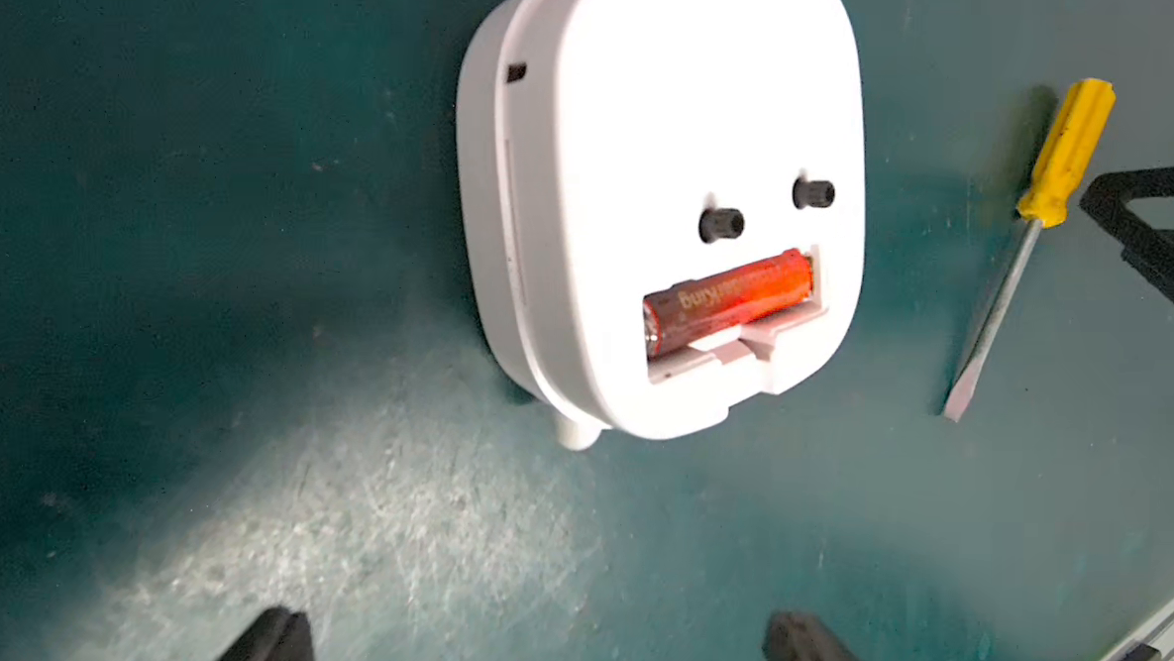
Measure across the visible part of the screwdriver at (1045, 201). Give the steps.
Actual span ≈ 15.1 cm
Edges: (952, 421), (1097, 80)
Span in pixels = sqrt((1097 - 952)^2 + (421 - 80)^2) = 371 px
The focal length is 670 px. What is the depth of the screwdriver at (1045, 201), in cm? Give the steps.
Distance from the camera = focal length * actual span / span in pixels = 670 * 15.1 / 371 = 27.3 cm
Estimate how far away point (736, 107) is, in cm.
13.1
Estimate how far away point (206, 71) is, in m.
0.112
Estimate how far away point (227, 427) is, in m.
0.119
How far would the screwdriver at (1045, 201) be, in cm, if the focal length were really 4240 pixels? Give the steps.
Distance from the camera = focal length * actual span / span in pixels = 4240 * 15.1 / 371 = 172.6 cm
